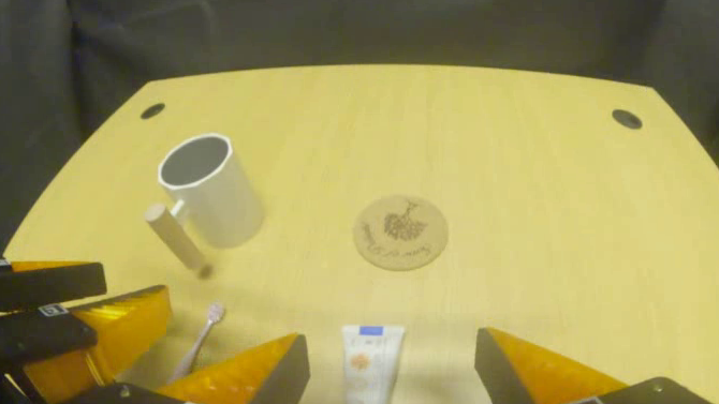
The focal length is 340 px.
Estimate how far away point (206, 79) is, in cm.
67.4
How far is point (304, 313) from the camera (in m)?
0.262
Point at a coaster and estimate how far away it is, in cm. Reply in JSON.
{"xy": [401, 223], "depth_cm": 32.9}
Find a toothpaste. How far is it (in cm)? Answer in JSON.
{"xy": [368, 341], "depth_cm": 23.3}
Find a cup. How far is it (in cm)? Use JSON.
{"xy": [191, 171], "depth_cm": 30.6}
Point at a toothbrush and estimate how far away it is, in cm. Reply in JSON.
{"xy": [215, 309], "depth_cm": 25.6}
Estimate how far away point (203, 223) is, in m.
0.282
